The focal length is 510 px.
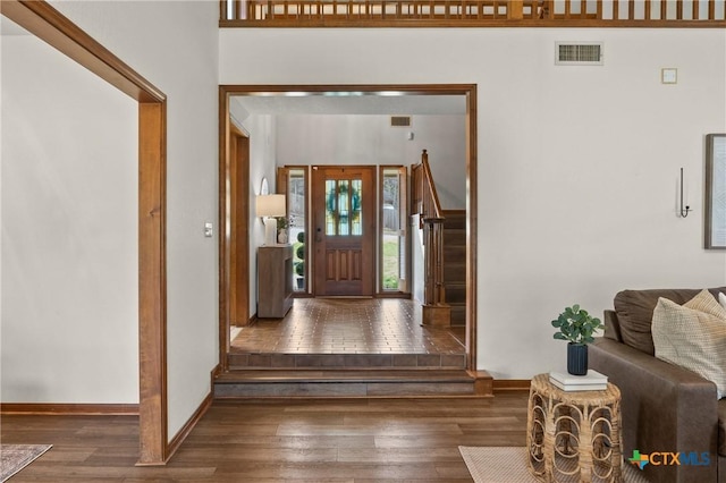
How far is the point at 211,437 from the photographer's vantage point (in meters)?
3.29

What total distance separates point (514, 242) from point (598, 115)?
4.14ft

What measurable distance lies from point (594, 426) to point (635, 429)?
0.63ft

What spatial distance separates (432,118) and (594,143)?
4.55 m

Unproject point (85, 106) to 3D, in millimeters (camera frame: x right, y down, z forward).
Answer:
(-1917, -937, 3557)

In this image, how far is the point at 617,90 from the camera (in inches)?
167

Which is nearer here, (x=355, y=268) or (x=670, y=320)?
(x=670, y=320)

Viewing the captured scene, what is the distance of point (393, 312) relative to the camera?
6.84 metres

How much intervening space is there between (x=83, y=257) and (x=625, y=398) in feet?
11.6

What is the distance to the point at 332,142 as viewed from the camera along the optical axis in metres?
8.77

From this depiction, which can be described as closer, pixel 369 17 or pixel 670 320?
pixel 670 320

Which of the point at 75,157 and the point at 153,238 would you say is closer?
the point at 153,238

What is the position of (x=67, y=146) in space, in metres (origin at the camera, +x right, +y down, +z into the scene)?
(-2.05, -0.66, 3.57)

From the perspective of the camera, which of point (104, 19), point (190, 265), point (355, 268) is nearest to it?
point (104, 19)

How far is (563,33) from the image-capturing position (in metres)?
4.26

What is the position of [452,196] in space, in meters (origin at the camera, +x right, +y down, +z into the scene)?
(1.45, -0.73, 8.37)

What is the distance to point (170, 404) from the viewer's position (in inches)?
120

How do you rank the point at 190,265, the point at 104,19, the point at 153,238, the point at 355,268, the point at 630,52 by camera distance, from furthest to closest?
the point at 355,268 > the point at 630,52 > the point at 190,265 > the point at 153,238 > the point at 104,19

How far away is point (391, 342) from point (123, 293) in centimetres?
235

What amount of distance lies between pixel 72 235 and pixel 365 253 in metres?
5.58

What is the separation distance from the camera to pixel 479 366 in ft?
14.0

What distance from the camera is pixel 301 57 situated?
4297 mm

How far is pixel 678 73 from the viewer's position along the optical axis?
13.9 ft
